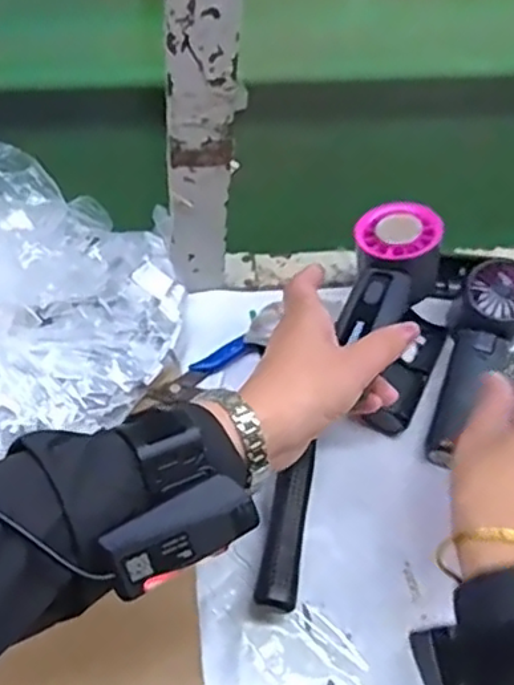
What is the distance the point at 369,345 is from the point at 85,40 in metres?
0.53

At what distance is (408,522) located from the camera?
516mm

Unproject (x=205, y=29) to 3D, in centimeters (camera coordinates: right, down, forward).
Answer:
(-2.9, -16.7, 42.4)

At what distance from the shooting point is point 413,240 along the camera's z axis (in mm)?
525

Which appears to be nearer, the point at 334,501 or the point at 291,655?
the point at 291,655

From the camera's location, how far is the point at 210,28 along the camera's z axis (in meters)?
0.42

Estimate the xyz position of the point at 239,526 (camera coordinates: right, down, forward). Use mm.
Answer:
(-8, 84, 337)

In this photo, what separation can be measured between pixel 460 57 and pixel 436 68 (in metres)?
0.03

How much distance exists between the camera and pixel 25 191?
48.0cm

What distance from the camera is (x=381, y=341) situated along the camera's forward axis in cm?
46.3

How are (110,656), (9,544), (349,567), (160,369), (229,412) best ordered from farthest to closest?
(160,369) → (349,567) → (110,656) → (229,412) → (9,544)

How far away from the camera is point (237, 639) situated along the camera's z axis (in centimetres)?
45.9

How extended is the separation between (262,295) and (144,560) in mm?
323

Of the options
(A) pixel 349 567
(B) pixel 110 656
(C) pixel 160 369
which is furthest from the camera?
(C) pixel 160 369

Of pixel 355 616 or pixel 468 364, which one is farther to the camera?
pixel 468 364

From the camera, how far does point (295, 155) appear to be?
752 millimetres

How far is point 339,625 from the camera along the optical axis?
47.1cm

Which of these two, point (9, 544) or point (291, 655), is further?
point (291, 655)

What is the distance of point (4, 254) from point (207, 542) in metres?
0.26

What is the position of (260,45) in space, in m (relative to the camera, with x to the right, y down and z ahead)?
(0.001, -0.285, 0.767)

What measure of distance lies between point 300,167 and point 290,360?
1.223 ft

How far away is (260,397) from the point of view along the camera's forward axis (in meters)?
0.40
